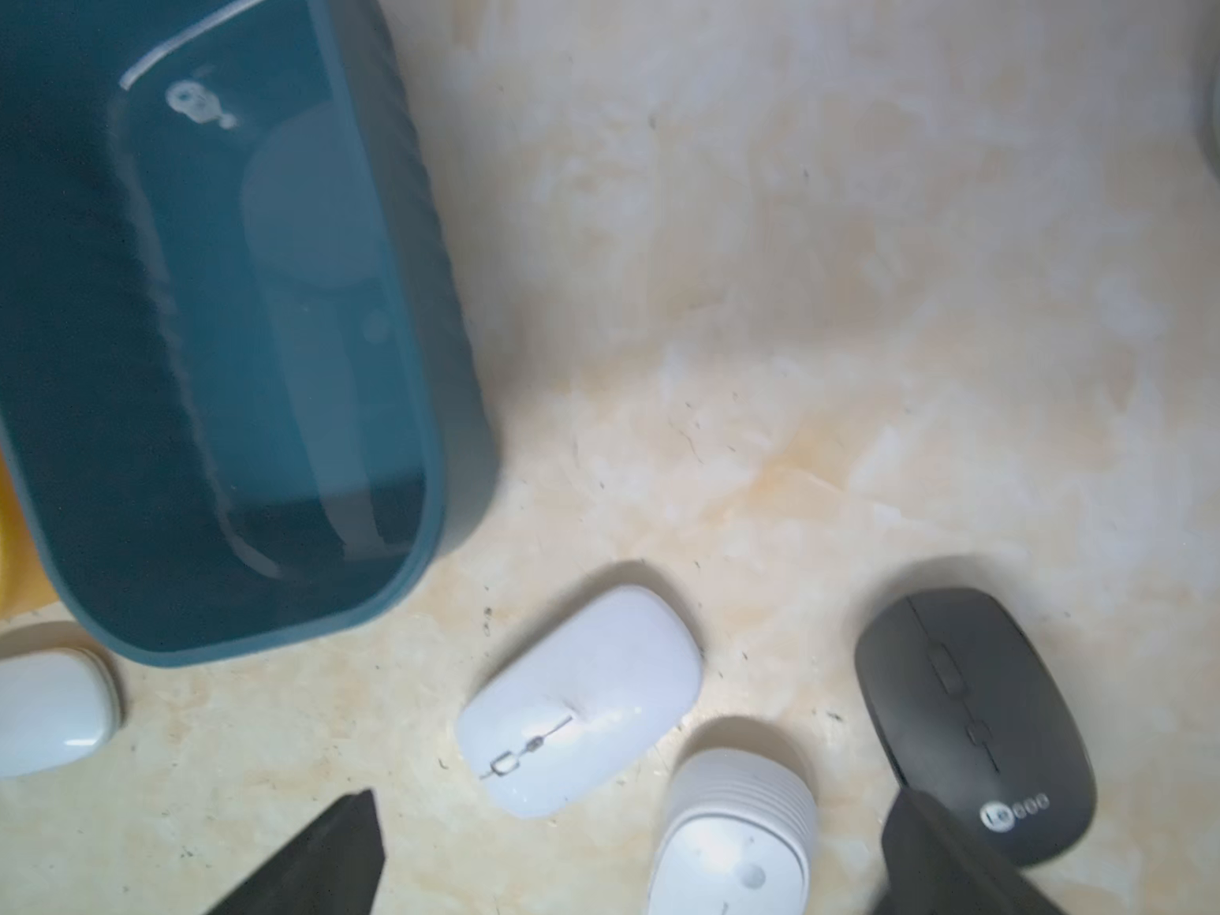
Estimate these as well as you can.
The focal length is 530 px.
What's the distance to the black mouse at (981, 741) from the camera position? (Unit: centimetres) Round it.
Roughly 17 cm.
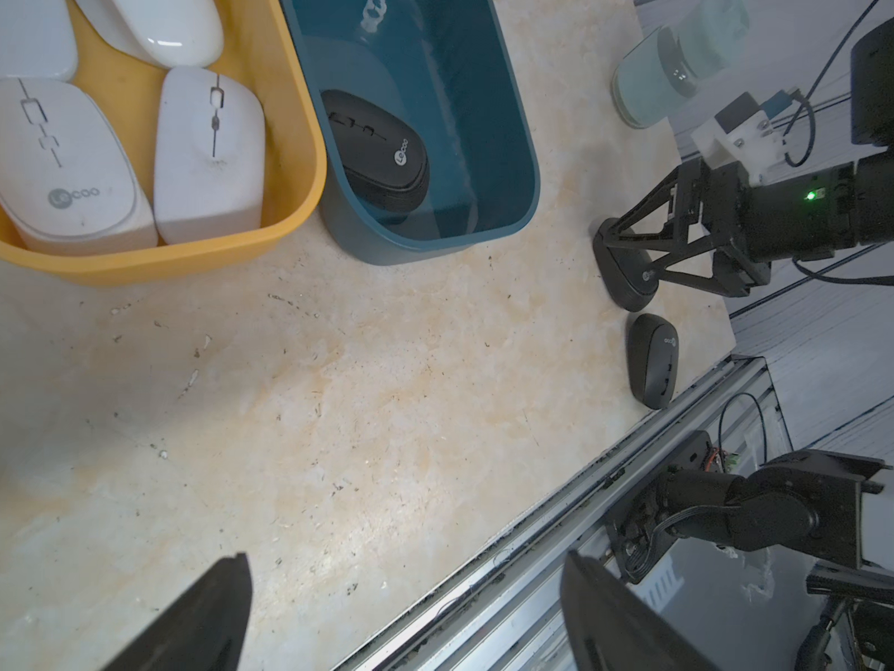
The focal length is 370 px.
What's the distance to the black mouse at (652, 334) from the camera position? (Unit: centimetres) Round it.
Roughly 40 cm.
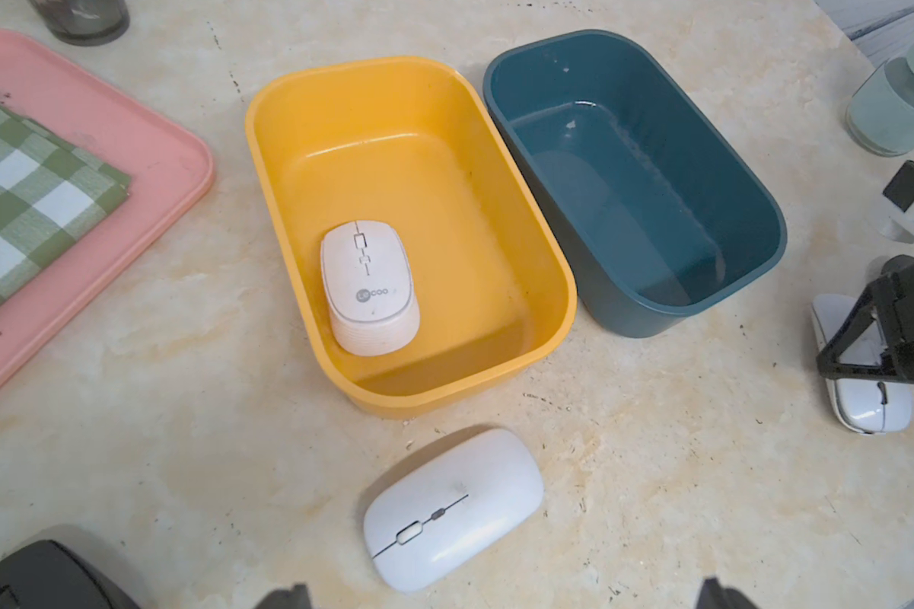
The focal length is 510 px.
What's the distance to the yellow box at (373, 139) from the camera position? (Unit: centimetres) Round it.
Roughly 41 cm.
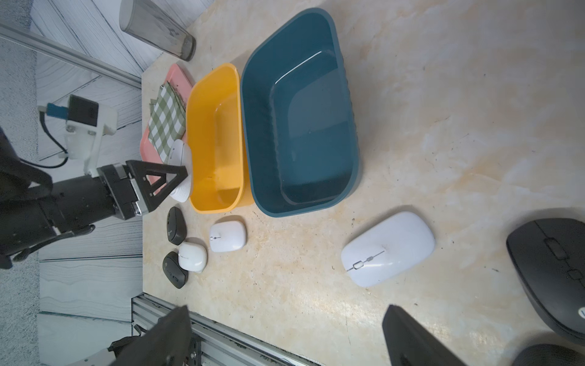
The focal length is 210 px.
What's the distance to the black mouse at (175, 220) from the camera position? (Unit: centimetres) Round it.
Roughly 51 cm.
